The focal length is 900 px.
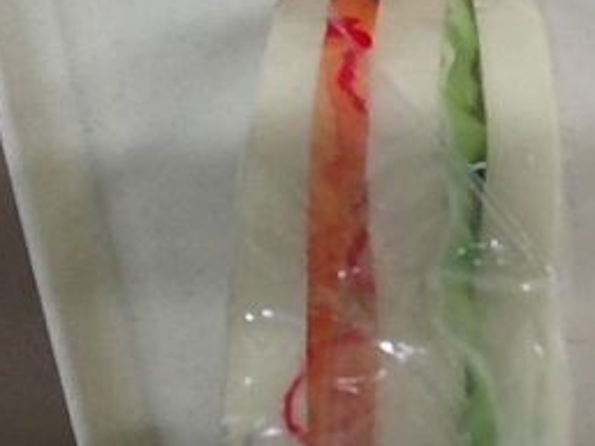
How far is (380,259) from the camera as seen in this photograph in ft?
0.419

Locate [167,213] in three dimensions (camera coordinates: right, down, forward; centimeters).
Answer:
(-2.6, -0.2, 19.5)

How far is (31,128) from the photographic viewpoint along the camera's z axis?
198 millimetres

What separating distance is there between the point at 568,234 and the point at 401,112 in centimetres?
5.6

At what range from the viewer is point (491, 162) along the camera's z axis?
12.8 cm

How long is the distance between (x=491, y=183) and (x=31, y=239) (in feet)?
0.373

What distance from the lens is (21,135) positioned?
0.199 metres

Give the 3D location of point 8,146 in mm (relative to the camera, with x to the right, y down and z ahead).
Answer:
(-58, -16, 200)

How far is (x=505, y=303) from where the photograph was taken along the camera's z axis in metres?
0.123

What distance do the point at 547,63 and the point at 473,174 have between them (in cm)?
2.3

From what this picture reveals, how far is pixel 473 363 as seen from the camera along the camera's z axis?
12.2 cm

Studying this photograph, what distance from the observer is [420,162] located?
12.9 cm

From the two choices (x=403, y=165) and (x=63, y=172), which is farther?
(x=63, y=172)

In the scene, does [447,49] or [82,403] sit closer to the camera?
[447,49]

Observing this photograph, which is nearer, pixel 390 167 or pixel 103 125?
pixel 390 167

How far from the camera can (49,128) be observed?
197 mm

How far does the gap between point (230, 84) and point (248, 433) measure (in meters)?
0.080

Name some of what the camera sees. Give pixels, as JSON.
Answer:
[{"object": "small clear-wrapped triangular sandwich", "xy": [385, 380]}]
